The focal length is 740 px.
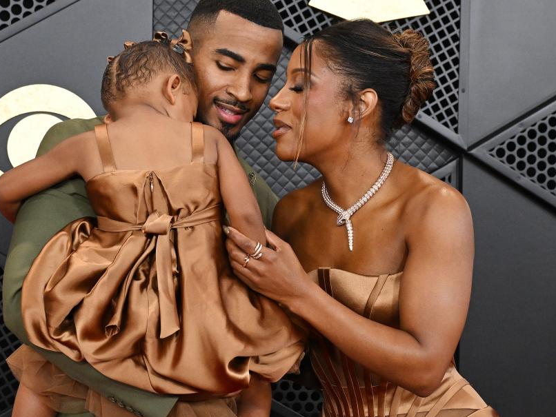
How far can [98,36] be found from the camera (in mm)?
2398

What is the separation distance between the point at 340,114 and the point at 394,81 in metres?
0.16

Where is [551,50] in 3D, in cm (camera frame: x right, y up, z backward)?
(99, 57, -269)

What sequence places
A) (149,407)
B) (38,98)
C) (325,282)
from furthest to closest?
(38,98), (325,282), (149,407)

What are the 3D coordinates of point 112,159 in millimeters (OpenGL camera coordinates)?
(-342, 101, -1511)

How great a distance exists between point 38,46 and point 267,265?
1.29 meters

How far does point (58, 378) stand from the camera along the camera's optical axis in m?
1.52

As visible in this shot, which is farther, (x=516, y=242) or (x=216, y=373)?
(x=516, y=242)

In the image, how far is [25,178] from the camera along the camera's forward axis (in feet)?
5.12

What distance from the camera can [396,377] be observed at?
5.09ft

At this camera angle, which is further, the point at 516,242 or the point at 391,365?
the point at 516,242

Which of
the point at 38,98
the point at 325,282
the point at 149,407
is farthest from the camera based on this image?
the point at 38,98

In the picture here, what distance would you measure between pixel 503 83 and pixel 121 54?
1523mm

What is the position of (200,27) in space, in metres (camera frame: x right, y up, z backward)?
(-0.22, 0.50, -2.05)

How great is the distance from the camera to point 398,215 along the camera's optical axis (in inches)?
66.3

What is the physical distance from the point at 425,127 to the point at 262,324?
53.5 inches

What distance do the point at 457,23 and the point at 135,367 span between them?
72.3 inches

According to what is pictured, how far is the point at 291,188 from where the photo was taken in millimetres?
2602

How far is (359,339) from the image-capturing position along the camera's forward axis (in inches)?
60.1

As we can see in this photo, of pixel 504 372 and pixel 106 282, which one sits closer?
pixel 106 282

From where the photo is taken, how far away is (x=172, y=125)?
1.56m

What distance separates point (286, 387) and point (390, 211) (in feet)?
3.98

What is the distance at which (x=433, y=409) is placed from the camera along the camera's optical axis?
5.43 ft
